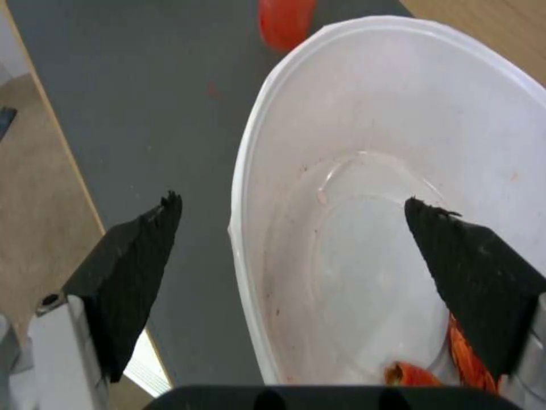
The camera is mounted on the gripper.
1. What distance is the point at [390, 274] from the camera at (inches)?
8.9
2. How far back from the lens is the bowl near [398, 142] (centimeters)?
24.8
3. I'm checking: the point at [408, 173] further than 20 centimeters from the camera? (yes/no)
Yes.
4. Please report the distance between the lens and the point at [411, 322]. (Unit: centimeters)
21.3
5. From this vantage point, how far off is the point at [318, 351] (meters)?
0.199
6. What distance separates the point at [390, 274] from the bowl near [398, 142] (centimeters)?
8.9
